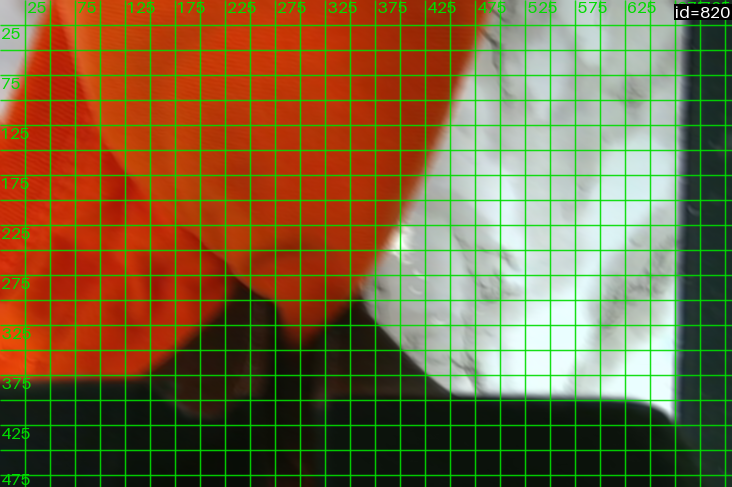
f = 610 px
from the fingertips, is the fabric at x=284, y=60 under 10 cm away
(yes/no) Yes.
